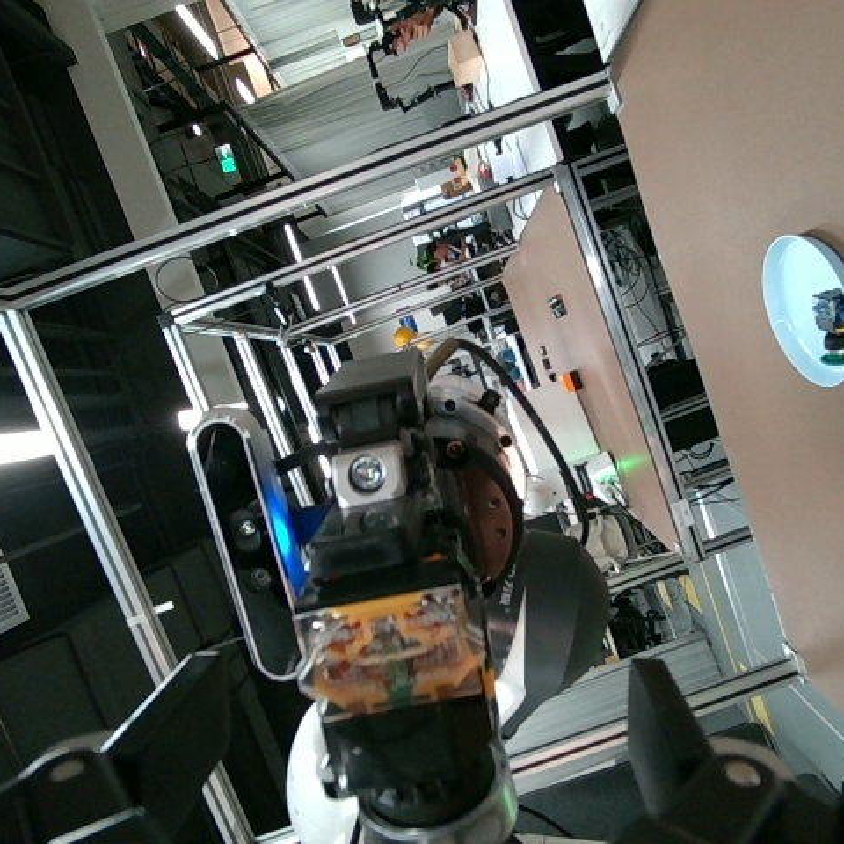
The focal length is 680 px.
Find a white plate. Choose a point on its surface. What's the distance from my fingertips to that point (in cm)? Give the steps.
Where the fingertips would meet: pixel (434, 672), depth ~ 16.4 cm
White plate: pixel (804, 268), depth ~ 76.2 cm
Ahead = object depth - fingertip depth = 76.2 - 16.4 = 59.8 cm
Right of the fingertips ~ 37.7 cm
Down from the fingertips ~ -23.6 cm
Straight-line distance = sqrt(ahead**2 + right**2 + down**2) = sqrt(59.8**2 + 37.7**2 + (-23.6)**2) = 74.5 cm
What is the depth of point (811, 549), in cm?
106.2
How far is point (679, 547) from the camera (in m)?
2.011
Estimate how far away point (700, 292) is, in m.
1.144
